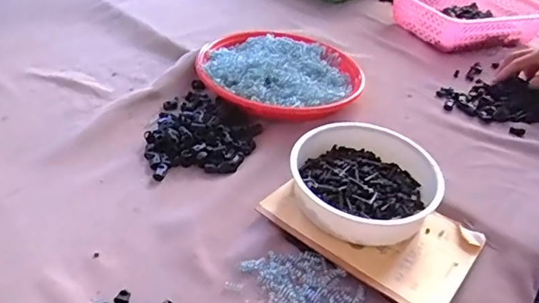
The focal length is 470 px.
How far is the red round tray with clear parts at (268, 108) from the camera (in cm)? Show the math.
Opposite edges: (194, 62), (365, 85)
True size ≈ 26.6 cm
Size in pixels = √((365 - 194)² + (85 - 62)²) = 173 px
Depth = focal length · true size / size in pixels = 470 · 26.6 / 173 = 72.3 cm
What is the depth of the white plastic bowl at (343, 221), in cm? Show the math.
Opposite edges: (294, 183), (445, 183)
True size ≈ 17.0 cm
Size in pixels = 445 - 294 = 151 px
Depth = focal length · true size / size in pixels = 470 · 17.0 / 151 = 52.9 cm
